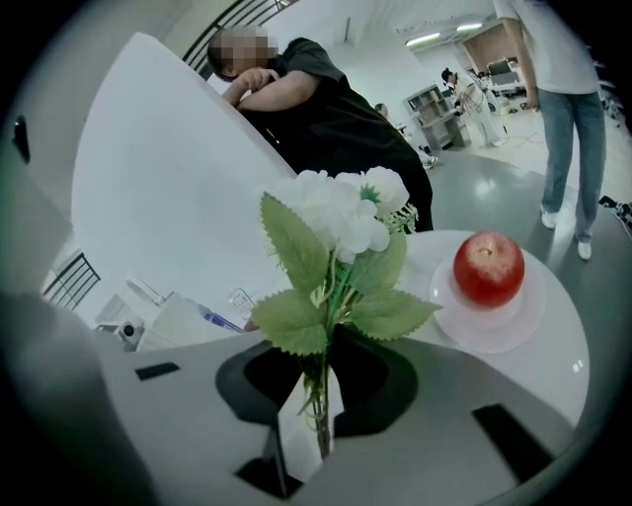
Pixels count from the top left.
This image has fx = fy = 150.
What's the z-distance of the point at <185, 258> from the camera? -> Its depth is about 50.0 cm.
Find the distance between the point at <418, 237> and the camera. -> I'd say 27.1 cm.
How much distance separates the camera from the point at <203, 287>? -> Approximately 58.1 cm.
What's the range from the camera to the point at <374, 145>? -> Depth: 37.4 cm.
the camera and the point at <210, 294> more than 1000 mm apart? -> nope
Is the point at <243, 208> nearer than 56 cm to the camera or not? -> yep
